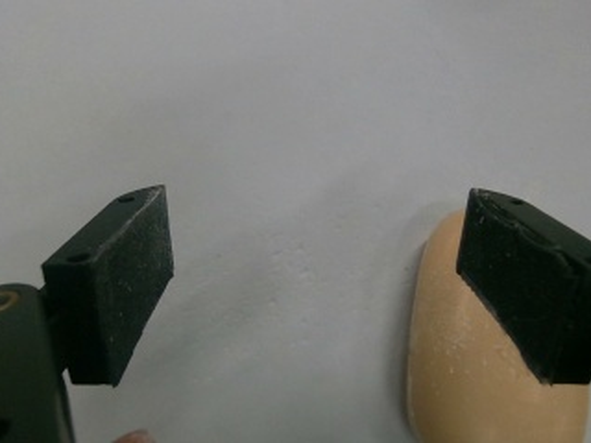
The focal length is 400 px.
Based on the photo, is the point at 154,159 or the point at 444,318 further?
the point at 154,159

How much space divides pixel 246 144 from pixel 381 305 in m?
0.084

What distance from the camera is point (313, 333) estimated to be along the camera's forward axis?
14.3cm

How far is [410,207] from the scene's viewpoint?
0.552ft

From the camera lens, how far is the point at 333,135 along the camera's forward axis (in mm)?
176

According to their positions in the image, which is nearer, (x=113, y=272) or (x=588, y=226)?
(x=113, y=272)

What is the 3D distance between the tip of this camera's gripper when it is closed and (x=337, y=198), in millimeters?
59

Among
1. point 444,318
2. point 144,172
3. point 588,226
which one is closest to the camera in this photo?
point 444,318

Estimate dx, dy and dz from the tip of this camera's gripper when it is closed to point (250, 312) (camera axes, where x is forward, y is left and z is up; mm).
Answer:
(35, 19, -37)

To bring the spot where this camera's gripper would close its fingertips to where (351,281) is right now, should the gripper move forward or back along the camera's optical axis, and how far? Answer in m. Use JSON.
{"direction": "forward", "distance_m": 0.045}

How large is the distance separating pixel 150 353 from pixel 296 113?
0.372ft

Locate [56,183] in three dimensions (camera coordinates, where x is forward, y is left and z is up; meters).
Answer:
(0.150, 0.091, 0.014)

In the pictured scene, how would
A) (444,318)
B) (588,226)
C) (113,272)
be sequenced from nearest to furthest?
(113,272)
(444,318)
(588,226)

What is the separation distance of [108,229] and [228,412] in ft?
0.262

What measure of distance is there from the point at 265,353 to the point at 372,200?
0.245ft

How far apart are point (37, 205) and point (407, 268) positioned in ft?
0.464

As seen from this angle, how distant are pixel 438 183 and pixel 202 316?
0.370 feet

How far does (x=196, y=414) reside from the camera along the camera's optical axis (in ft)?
0.421

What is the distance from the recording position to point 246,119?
0.173m

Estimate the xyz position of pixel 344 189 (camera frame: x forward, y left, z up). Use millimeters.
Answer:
(167, -20, 13)

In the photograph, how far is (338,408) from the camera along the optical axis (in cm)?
13.5

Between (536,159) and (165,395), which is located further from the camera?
(536,159)

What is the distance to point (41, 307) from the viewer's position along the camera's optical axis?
0.068m

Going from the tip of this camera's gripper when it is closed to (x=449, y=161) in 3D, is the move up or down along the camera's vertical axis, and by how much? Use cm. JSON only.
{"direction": "up", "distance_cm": 2.2}

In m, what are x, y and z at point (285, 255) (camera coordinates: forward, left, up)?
(0.153, 0.004, -0.013)

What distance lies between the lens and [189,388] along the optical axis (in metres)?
0.131

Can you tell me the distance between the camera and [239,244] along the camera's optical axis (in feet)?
0.498
